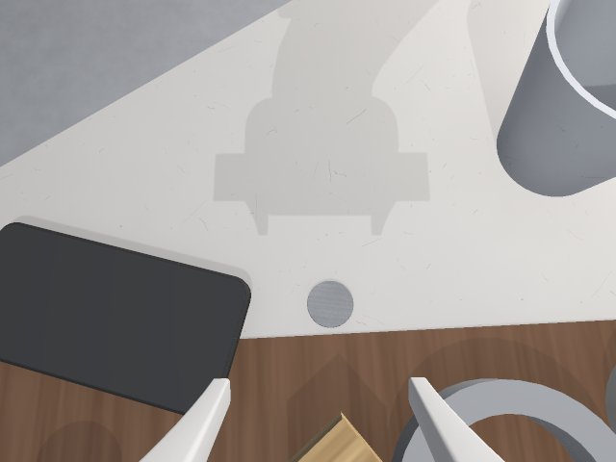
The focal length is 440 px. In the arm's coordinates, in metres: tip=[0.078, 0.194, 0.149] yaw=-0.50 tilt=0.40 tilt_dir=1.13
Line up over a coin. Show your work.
Coin: pixel (330, 304)
Where the gripper would land: (323, 381)
Offset right in the image ~ 0.004 m
Offset up in the image ~ 0.038 m
Image right, in the arm's axes = (cos(yaw), sin(yaw)) = (cos(-0.50), sin(-0.50)) = (0.878, -0.479)
Image up, in the arm's axes = (-sin(yaw), cos(yaw)) = (0.479, 0.878)
Move = offset right * image right + offset up * image up = 0.004 * (0.878, -0.479) + 0.038 * (0.479, 0.878) = (0.022, 0.031) m
New position = tip + move = (0.078, 0.194) + (0.022, 0.031) = (0.100, 0.225) m
Distance to move = sqrt(0.022**2 + 0.031**2) = 0.038 m
Lined up already (within 0.02 m)? 0.038 >= 0.02, so no
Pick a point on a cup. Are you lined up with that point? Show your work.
Cup: pixel (554, 109)
Where the gripper would land: (323, 381)
Offset right in the image ~ 0.098 m
Offset up in the image ~ 0.107 m
Image right, in the arm's axes = (cos(yaw), sin(yaw)) = (cos(-0.50), sin(-0.50)) = (0.878, -0.479)
Image up, in the arm's axes = (-sin(yaw), cos(yaw)) = (0.479, 0.878)
Move = offset right * image right + offset up * image up = 0.098 * (0.878, -0.479) + 0.107 * (0.479, 0.878) = (0.137, 0.047) m
New position = tip + move = (0.078, 0.194) + (0.137, 0.047) = (0.215, 0.241) m
Distance to move = sqrt(0.137**2 + 0.047**2) = 0.145 m
Lined up (within 0.02 m)? 0.145 >= 0.02, so no
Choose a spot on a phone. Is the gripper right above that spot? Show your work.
Phone: pixel (116, 317)
Where the gripper would land: (323, 381)
Offset right in the image ~ -0.106 m
Offset up in the image ~ 0.032 m
Image right, in the arm's axes = (cos(yaw), sin(yaw)) = (cos(-0.50), sin(-0.50)) = (0.878, -0.479)
Image up, in the arm's axes = (-sin(yaw), cos(yaw)) = (0.479, 0.878)
Move = offset right * image right + offset up * image up = -0.106 * (0.878, -0.479) + 0.032 * (0.479, 0.878) = (-0.078, 0.079) m
New position = tip + move = (0.078, 0.194) + (-0.078, 0.079) = (0.000, 0.273) m
Distance to move = sqrt((-0.078)**2 + 0.079**2) = 0.111 m
Lined up (within 0.02 m)? 0.111 >= 0.02, so no
